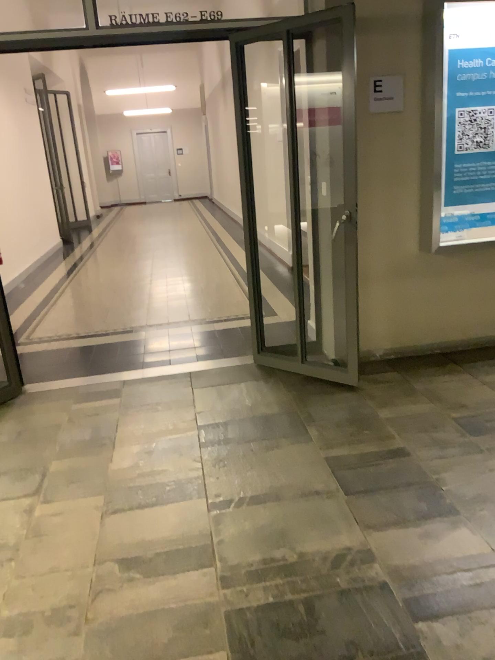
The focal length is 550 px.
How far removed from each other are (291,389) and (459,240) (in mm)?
1476

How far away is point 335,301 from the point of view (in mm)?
3639

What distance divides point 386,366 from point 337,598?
2.13m

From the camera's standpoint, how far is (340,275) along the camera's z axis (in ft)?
11.7

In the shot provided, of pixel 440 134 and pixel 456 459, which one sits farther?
pixel 440 134

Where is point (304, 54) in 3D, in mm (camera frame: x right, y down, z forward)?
(360, -1671, 3422)

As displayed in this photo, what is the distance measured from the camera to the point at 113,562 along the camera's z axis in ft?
6.89

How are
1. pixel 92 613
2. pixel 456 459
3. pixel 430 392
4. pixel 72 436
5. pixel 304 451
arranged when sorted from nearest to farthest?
pixel 92 613 < pixel 456 459 < pixel 304 451 < pixel 72 436 < pixel 430 392

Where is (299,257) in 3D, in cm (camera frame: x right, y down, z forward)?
(33, -41, 343)

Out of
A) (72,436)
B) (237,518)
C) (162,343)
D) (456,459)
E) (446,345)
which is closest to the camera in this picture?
(237,518)

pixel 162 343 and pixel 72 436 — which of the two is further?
pixel 162 343

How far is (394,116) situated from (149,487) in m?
2.58

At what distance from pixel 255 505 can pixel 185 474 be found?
43 centimetres

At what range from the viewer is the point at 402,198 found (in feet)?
11.6

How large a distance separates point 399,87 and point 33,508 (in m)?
3.06

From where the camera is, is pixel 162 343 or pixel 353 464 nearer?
pixel 353 464

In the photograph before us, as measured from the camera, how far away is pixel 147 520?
7.64 ft

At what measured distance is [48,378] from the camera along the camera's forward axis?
154 inches

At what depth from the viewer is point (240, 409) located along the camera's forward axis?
10.7 feet

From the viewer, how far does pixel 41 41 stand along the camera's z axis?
321 cm

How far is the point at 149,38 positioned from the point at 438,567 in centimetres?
314

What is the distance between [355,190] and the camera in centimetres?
346

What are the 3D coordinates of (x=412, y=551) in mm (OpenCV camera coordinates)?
(618, 852, 2047)
